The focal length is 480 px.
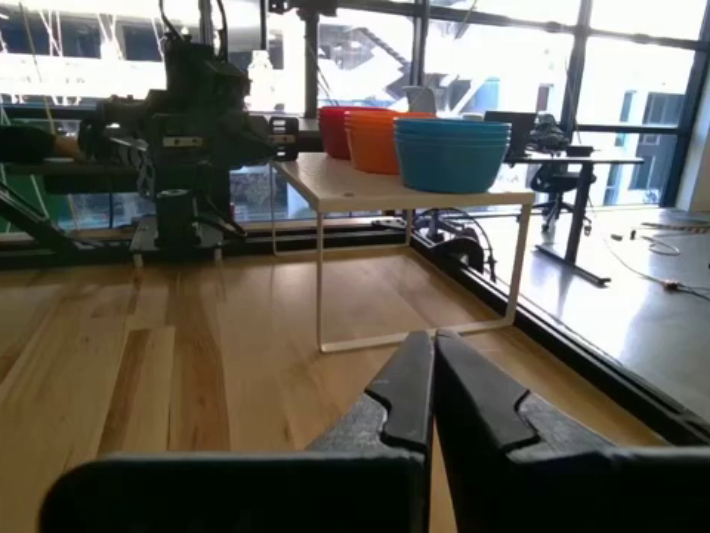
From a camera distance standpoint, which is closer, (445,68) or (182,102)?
(182,102)

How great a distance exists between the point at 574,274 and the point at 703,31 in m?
2.62

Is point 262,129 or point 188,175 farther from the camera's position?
point 188,175

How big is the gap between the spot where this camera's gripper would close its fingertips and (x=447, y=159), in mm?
381

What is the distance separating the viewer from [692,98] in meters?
3.96

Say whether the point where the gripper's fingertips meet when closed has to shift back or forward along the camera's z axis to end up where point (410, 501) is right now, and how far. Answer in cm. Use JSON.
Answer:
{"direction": "back", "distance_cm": 7.1}

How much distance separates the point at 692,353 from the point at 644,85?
276.9cm

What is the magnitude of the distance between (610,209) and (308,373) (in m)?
4.72

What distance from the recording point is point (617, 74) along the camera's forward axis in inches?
148.60

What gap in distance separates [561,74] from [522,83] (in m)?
0.32

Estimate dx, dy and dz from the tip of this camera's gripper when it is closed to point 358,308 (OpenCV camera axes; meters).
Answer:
(-0.013, 0.031, 0.477)

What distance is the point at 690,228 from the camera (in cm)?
394.7

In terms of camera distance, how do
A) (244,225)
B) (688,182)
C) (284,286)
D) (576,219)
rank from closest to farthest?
(284,286), (244,225), (576,219), (688,182)

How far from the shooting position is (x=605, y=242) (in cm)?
353.1

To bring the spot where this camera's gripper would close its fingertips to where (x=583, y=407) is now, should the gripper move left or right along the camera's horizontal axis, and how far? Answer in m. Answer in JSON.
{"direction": "right", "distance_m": 0.176}

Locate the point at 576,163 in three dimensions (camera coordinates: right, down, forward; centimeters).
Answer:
(137.5, -63.9, 294.3)

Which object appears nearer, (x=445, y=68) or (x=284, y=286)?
(x=284, y=286)

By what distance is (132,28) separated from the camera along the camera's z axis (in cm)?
276.2

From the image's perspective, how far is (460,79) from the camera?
347.3 cm

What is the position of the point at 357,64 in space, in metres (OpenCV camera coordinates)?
(0.020, -1.356, 3.295)

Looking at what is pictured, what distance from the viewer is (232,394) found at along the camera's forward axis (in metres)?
0.42

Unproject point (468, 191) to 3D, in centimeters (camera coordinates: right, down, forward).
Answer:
(11.2, -7.4, 47.6)

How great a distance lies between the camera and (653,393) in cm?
39.8

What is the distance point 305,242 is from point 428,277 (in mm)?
216

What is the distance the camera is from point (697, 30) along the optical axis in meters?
3.72

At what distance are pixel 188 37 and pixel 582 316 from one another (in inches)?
89.64

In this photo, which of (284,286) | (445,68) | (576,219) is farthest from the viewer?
(445,68)
